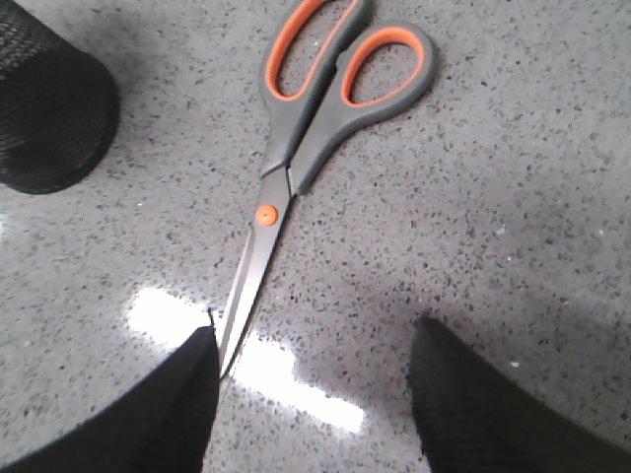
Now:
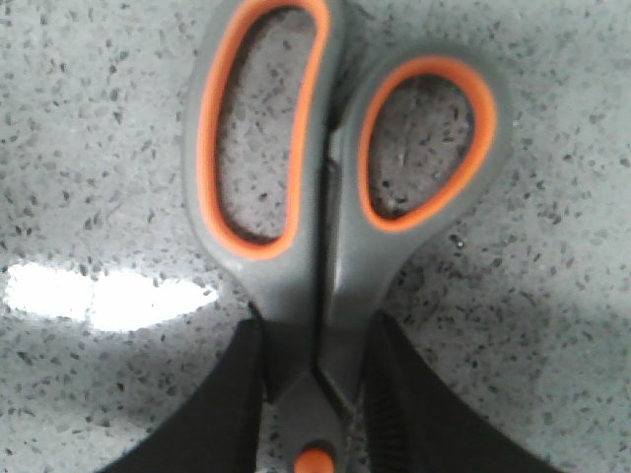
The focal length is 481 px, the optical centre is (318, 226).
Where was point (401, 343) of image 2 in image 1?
on the gripper
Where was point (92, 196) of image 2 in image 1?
[202, 69]
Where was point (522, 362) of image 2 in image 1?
[403, 188]
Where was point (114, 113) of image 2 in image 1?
[222, 33]
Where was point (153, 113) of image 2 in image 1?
[239, 35]
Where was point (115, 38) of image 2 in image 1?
[231, 1]
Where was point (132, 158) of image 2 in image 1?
[224, 54]
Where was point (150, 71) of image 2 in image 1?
[243, 16]
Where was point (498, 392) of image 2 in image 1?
[386, 203]
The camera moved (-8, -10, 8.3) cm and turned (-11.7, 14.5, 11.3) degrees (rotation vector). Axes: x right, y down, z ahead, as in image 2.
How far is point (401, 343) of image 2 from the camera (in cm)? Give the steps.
In image 1: it moves with the camera, so can't triangulate
Estimated depth ≈ 10.0 cm
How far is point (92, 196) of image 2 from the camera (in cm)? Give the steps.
In image 1: (202, 69)
Lens distortion: small
With the camera's turn undone = (202, 69) rotated by (11.7, -14.5, -11.3) degrees = (-5, -29)
Shift in y = -29 - 196 = -225 px
Pixels from centre = -29 - 226 = -255 px
Depth = (focal length * move down - pixels from centre * move ahead) / shift = (481 * (-10) - (-255) * 8.3) / (-225) = (-4810 - (-2116.5)) / (-225) = -2693.5 / (-225) = 12.0 cm
